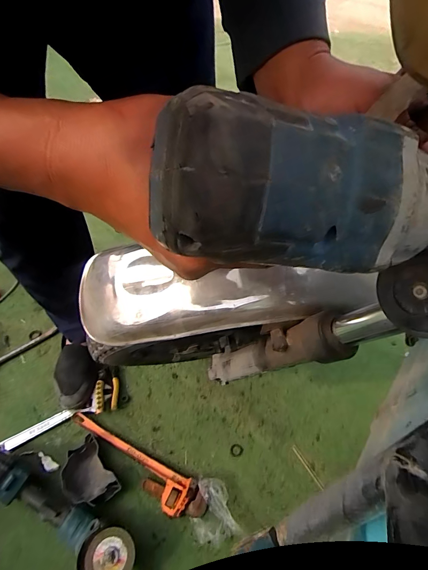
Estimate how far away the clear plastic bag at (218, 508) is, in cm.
68.7
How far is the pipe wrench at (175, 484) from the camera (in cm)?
75.0
